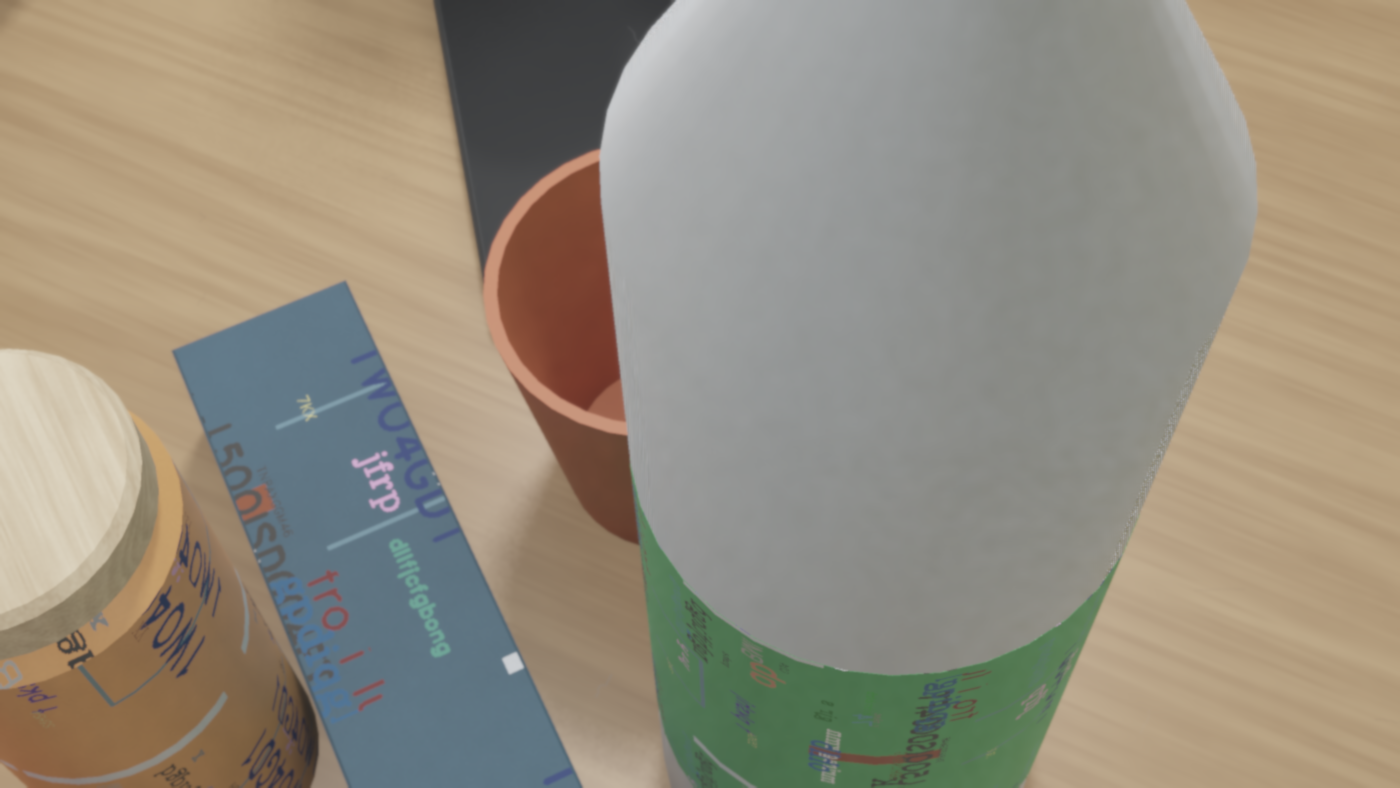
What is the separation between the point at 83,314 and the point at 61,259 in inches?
0.80

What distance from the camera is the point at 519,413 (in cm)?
50.2

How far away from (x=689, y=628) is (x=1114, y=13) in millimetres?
151

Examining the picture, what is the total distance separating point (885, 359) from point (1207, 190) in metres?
0.046

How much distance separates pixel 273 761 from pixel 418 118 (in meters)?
0.209

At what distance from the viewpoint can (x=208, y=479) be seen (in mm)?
494

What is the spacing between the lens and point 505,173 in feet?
1.738

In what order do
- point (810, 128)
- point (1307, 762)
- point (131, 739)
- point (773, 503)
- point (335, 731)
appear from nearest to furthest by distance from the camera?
1. point (810, 128)
2. point (773, 503)
3. point (131, 739)
4. point (335, 731)
5. point (1307, 762)

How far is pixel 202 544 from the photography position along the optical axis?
35.5 cm

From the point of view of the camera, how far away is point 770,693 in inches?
12.68

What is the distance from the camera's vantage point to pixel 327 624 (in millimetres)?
432

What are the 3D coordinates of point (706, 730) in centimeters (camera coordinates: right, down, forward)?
(0.1, 6.5, 36.5)

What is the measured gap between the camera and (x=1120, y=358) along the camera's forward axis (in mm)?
232

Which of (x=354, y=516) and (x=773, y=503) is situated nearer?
(x=773, y=503)

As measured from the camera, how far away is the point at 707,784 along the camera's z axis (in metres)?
0.396

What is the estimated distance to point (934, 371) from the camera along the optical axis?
0.227m

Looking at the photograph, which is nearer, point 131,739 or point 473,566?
point 131,739

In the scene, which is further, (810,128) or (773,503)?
(773,503)

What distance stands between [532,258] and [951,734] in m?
0.167

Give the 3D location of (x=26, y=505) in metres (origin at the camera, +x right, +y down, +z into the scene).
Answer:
(-0.114, 0.019, 0.321)

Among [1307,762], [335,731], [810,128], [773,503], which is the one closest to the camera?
[810,128]

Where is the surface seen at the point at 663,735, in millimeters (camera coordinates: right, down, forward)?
(-8, 77, 428)

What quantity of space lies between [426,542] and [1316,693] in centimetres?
21.8
